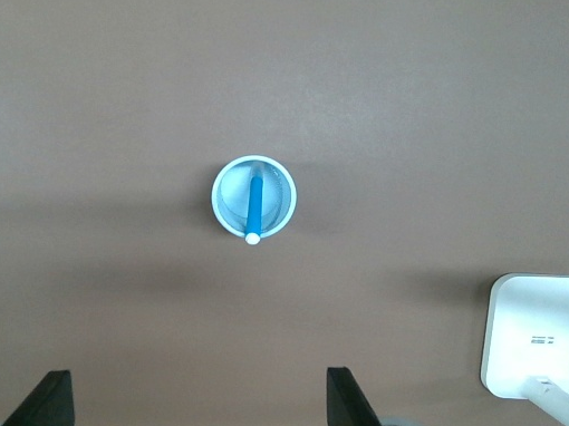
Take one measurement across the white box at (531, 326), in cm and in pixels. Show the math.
Actual size ≈ 13.7 cm
Endpoints: (531, 274), (531, 377)
Size in pixels = 377 - 274 = 103 px
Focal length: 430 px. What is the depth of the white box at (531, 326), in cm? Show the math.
Distance from the camera = focal length · actual size / size in pixels = 430 · 13.7 / 103 = 57.2 cm
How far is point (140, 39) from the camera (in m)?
0.530
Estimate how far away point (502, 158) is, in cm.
53.6
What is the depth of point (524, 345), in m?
0.552
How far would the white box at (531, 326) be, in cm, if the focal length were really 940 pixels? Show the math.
Distance from the camera = focal length · actual size / size in pixels = 940 · 13.7 / 103 = 125.0 cm
